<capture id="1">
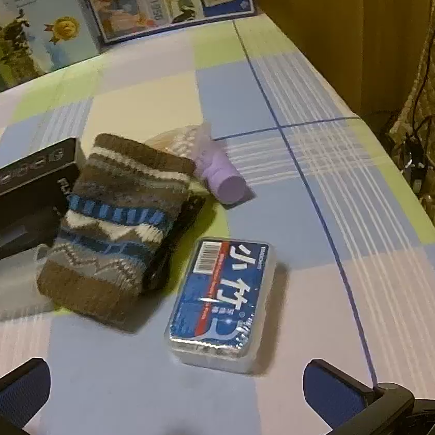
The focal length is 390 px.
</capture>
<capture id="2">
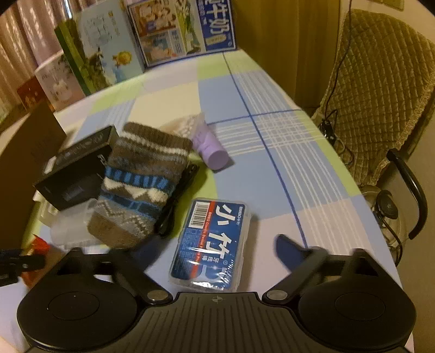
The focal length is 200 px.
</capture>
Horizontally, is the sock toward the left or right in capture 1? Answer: Left.
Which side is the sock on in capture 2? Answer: Left.
